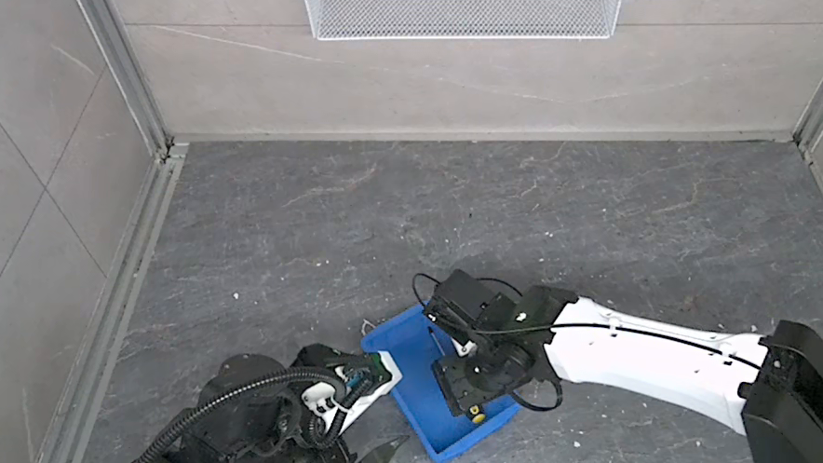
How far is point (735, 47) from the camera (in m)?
1.130
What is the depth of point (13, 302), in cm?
87.1
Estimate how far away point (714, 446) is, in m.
0.880
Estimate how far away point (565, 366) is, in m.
0.603
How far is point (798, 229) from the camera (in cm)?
111.5
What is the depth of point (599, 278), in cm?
104.9
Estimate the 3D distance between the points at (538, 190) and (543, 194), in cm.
1.0
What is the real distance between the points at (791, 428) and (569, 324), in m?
0.197
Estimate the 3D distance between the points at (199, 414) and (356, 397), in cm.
14.7
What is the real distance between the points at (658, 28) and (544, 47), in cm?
18.6
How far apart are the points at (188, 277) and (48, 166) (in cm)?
25.0
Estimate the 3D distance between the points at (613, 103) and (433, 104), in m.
0.324
